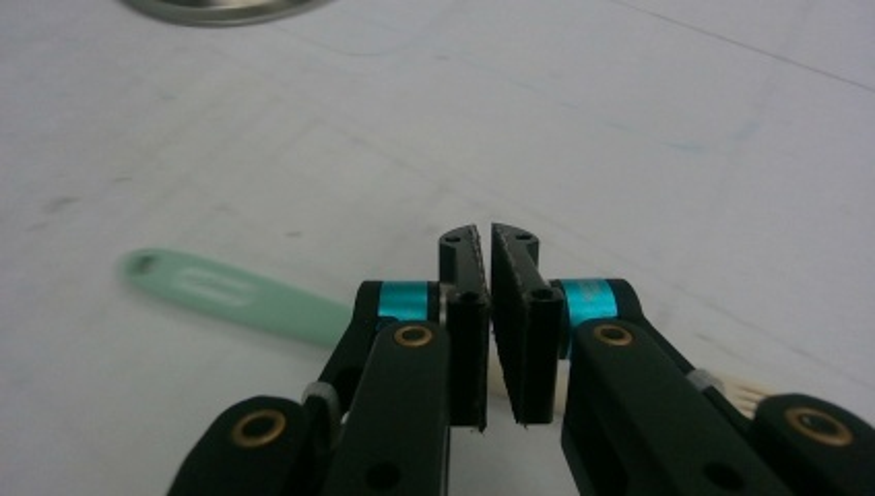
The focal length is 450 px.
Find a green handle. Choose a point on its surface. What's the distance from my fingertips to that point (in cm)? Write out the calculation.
Where the fingertips would meet: at (472, 282), depth ~ 11.2 cm
Green handle: at (238, 294), depth ~ 13.1 cm
Forward = object depth - fingertip depth = 13.1 - 11.2 = 1.9 cm
Right of the fingertips ~ -6.7 cm
Down from the fingertips ~ 0.5 cm
Total distance = sqrt(forward**2 + right**2 + down**2) = sqrt(1.9**2 + (-6.7)**2 + 0.5**2) = 7.0 cm
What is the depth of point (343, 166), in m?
0.154
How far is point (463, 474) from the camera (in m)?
0.107
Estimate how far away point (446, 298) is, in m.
0.081
